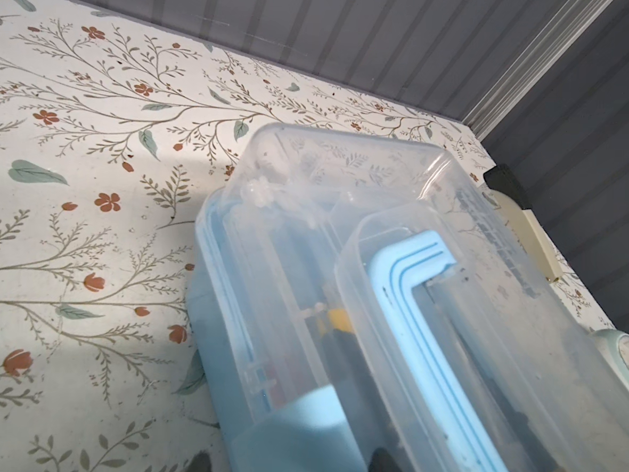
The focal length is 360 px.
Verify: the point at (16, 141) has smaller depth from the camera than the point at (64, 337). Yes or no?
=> no
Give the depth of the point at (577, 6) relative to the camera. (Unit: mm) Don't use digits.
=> six hundred eighteen millimetres
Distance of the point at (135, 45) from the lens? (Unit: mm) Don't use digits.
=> three hundred fifty-seven millimetres
